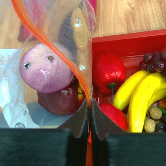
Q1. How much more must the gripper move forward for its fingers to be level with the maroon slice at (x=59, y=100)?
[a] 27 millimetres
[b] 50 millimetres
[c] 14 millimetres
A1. [b]

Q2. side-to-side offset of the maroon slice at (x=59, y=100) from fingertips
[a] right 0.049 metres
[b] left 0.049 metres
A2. [b]

